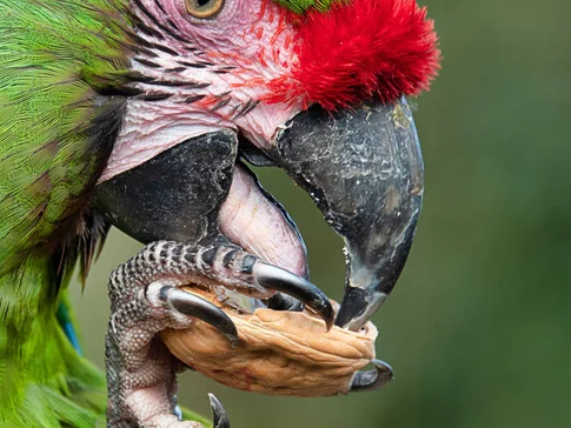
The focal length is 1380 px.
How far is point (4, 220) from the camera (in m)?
0.259
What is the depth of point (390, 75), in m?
0.275
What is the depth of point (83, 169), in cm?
26.7
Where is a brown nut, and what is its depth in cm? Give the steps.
Position in the image: (274, 352)
Edge pixels: (161, 338), (371, 359)
Size in the image = √((371 - 161)² + (359 - 338)²) = 211 px
True size ≈ 4.2 cm
Depth = focal length · true size / size in the image = 1380 · 4.2 / 211 = 27.5 cm
